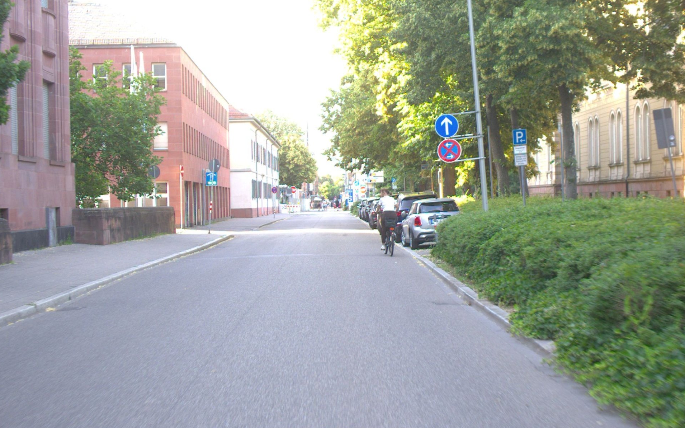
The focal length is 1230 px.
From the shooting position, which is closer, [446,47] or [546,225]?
[546,225]

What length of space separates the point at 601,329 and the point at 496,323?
5.61 metres

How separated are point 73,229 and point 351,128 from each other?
33743 mm

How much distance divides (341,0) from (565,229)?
38.8 meters

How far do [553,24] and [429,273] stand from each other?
8641mm

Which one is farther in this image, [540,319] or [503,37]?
[503,37]

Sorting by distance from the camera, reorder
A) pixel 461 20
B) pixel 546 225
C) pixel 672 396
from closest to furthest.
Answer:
pixel 672 396 < pixel 546 225 < pixel 461 20

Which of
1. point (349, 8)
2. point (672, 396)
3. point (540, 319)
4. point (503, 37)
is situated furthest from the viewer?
point (349, 8)

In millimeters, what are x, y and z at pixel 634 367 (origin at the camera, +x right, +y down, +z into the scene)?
(2141, 1121, 9022)

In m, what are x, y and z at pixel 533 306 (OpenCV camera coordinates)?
(2.46, 1.19, 15.81)

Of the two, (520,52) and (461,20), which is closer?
(520,52)

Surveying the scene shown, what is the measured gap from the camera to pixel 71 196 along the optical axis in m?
35.8

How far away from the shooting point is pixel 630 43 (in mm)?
34257

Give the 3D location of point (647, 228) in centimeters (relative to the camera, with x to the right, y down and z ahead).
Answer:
(398, 19, 1603)

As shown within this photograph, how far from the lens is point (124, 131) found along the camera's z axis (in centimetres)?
4284

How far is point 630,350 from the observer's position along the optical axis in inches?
375

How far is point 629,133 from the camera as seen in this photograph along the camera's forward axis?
7770 cm

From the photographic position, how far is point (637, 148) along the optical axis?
75856 mm

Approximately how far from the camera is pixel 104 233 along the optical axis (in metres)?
37.3

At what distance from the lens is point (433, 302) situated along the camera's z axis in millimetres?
18795

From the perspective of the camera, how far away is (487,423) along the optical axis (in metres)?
8.37

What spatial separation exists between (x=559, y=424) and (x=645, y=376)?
906 mm

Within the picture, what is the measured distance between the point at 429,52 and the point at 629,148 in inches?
1531
